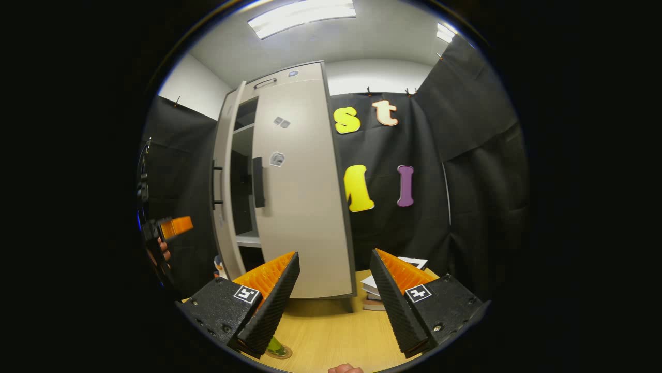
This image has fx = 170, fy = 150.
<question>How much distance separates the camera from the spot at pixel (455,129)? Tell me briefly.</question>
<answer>Its depth is about 29.1 in.</answer>
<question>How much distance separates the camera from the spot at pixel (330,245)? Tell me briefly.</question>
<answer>Somewhere near 15.2 in.</answer>
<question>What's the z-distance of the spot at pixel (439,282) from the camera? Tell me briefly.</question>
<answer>2.7 in from the camera.</answer>
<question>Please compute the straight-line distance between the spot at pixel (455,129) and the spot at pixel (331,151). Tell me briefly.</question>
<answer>That's roughly 35.8 in.</answer>
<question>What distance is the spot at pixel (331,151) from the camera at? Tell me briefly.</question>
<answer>15.9 in from the camera.</answer>
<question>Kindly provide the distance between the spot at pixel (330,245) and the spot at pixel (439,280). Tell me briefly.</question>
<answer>Straight line: 13.3 in.</answer>
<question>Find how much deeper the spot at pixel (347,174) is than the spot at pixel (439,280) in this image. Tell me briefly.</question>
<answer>by 34.6 in</answer>
